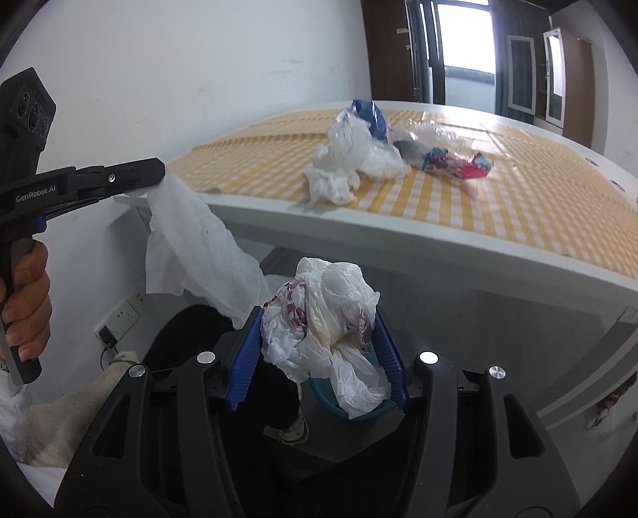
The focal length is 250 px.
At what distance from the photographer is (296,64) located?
1.047 metres

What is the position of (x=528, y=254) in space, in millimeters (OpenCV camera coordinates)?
(167, 1, 142)

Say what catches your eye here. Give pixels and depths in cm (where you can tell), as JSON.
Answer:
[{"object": "bench", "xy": [359, 235], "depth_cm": 20.3}, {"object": "floppy white wipe", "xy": [191, 247]}, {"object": "crinkly featherweight plastic bag", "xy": [327, 318], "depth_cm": 10.0}]

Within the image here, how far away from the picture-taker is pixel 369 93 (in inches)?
82.14

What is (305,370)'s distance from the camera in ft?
0.322

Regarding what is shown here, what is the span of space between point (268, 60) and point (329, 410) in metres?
1.359

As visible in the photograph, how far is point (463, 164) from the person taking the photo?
23.0 cm

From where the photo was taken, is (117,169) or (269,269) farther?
(269,269)

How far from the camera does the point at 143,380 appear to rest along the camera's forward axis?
55 mm

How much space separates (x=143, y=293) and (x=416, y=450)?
2.839 feet

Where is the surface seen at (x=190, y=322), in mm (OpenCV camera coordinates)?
(-229, 126, 385)

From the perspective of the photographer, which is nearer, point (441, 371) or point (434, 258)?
point (441, 371)

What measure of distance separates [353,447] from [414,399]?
76.4 cm

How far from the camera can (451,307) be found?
935mm

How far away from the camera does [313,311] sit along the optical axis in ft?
0.329

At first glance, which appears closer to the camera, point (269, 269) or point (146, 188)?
point (146, 188)

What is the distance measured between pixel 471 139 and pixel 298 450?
27.76 inches

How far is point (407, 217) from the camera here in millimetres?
197
